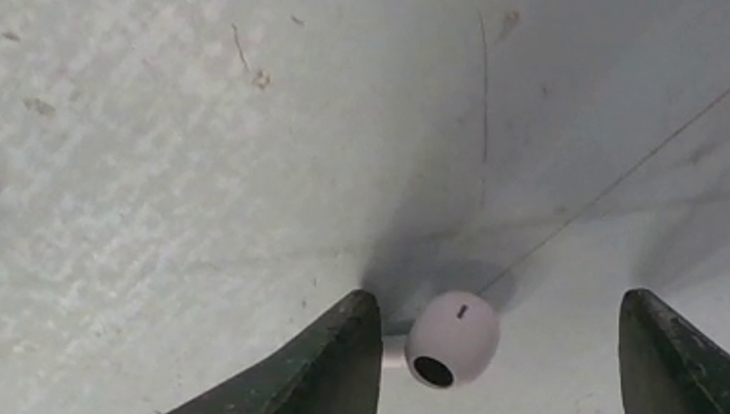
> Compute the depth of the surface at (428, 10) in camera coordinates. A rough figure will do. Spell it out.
one hundred fourteen millimetres
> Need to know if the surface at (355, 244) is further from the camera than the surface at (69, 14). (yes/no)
yes
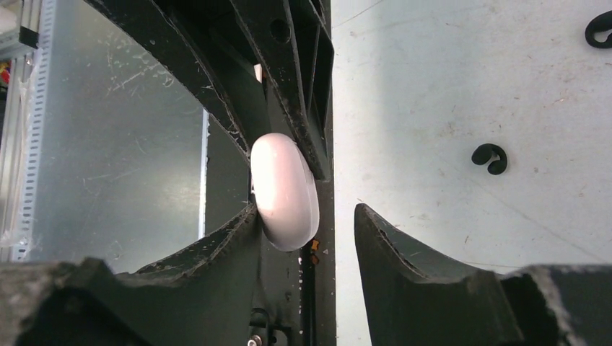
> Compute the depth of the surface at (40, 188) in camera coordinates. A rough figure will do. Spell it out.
four hundred ninety millimetres
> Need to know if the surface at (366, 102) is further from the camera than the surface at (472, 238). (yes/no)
yes
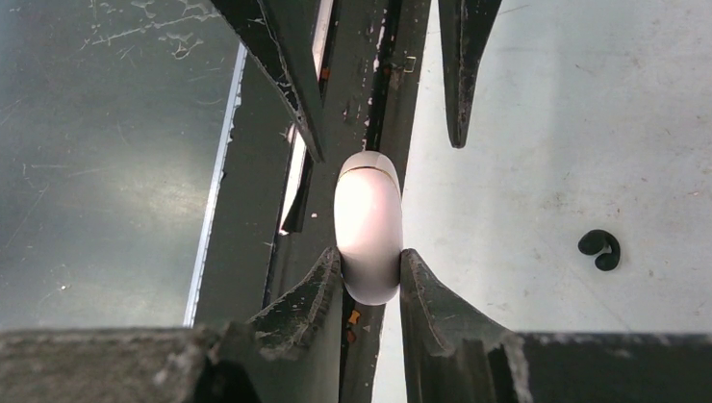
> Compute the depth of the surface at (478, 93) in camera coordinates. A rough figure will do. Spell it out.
three hundred four millimetres
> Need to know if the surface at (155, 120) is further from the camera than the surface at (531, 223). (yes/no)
yes
